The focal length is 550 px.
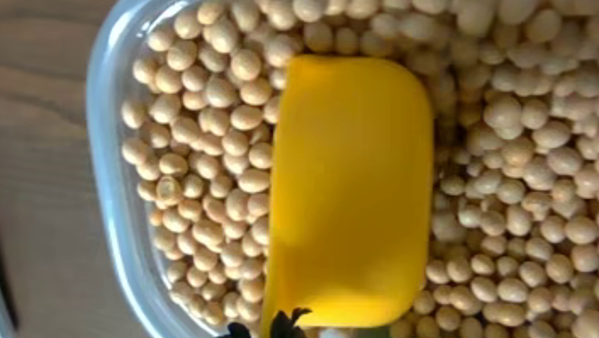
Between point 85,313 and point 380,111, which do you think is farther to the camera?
point 85,313

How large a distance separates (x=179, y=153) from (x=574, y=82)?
0.090 meters

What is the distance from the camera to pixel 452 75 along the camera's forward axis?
123 millimetres

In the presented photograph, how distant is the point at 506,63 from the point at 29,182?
0.740ft

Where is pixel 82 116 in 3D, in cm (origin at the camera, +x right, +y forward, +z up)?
(-9.4, 23.0, 2.3)

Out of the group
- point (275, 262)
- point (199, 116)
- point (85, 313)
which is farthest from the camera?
point (85, 313)

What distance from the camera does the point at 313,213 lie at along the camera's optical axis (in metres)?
0.112

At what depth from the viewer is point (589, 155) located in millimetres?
120

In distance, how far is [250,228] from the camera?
0.482ft

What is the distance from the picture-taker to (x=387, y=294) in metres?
0.116

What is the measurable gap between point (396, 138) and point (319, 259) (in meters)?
0.029

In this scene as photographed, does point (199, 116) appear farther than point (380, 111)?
Yes

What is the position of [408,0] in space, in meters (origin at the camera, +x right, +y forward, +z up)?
(0.022, 0.115, 0.034)

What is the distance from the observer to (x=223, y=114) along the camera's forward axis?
0.136 m

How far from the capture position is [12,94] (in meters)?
0.239

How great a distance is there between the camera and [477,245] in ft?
0.455

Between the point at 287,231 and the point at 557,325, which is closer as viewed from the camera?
the point at 287,231

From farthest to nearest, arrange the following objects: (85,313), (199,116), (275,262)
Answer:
1. (85,313)
2. (199,116)
3. (275,262)

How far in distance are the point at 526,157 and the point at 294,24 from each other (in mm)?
58

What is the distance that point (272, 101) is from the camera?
0.131 metres

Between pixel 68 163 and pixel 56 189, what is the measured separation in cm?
1.8

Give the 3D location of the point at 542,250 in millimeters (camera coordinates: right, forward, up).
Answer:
(55, 132, -19)

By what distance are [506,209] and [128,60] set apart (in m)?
0.095
